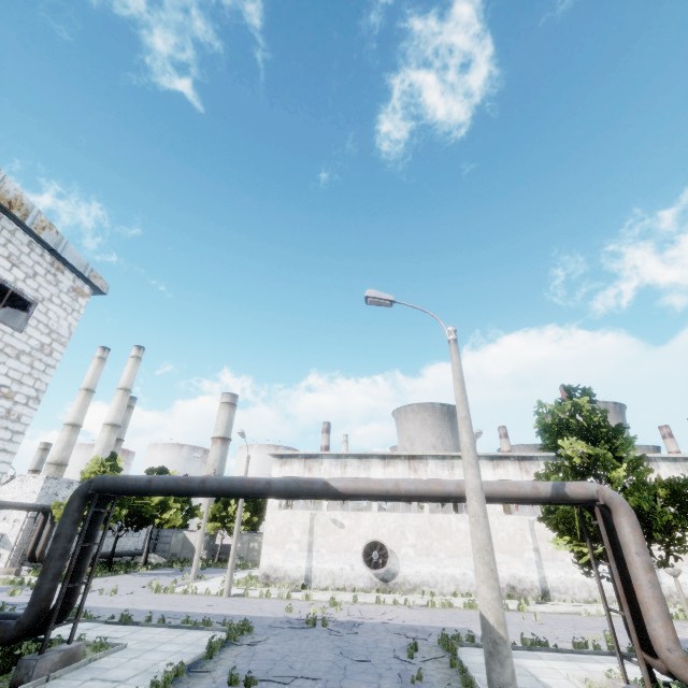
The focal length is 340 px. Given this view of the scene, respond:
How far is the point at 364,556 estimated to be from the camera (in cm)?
3275

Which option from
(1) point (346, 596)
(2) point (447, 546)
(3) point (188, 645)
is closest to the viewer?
(3) point (188, 645)

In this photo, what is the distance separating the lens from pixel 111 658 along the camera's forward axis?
37.3ft

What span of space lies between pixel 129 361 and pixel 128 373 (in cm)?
237

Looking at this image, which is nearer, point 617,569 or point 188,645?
point 617,569

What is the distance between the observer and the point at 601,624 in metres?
18.3

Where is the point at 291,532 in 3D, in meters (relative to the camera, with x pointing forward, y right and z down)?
(27.67, -4.19, 15.18)

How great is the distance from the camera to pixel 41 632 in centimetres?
1066

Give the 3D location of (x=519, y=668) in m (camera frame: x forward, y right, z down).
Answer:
(11.67, 5.96, 11.00)

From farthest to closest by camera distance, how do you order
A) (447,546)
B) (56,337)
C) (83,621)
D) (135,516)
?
(135,516)
(447,546)
(83,621)
(56,337)

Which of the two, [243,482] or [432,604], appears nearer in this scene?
[243,482]

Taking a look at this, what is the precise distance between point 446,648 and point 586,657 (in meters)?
5.26

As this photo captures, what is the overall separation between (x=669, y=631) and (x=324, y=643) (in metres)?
11.3

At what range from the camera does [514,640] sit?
48.9 feet

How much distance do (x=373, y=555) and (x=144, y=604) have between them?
14.9 meters

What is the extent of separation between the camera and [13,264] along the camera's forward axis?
30.8 ft

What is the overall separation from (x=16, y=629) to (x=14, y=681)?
1.19 m

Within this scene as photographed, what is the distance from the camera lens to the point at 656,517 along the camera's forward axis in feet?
34.9

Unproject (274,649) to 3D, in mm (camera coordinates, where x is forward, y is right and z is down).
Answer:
(12711, -2562, 11301)

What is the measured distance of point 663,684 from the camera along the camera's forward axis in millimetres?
10531

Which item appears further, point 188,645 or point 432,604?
point 432,604

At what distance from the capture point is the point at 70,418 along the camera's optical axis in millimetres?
57094

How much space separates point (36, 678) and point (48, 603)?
1699mm
